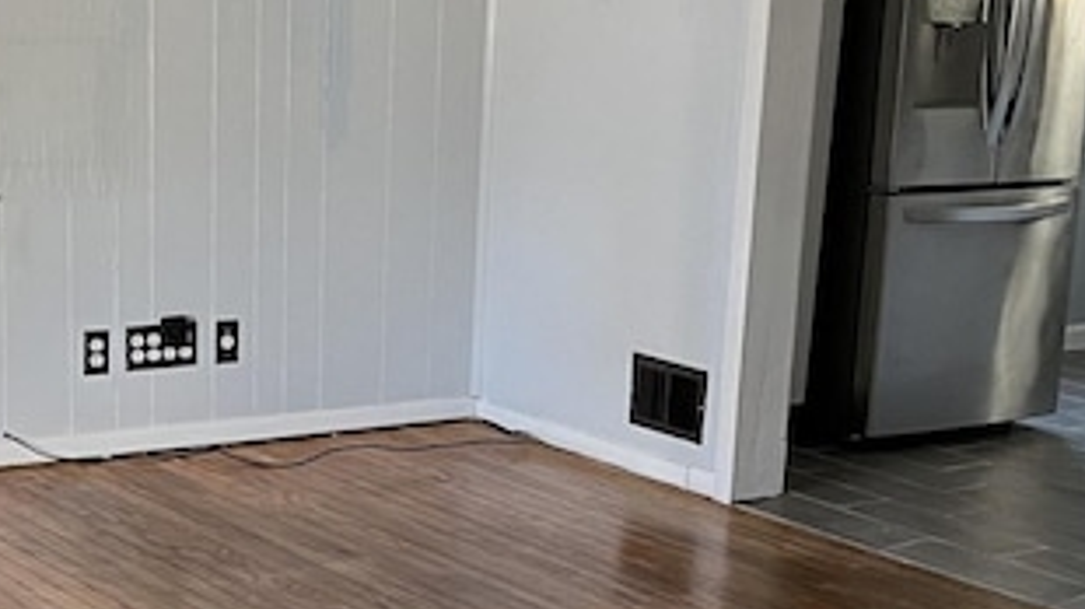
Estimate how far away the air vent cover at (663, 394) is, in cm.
590.2
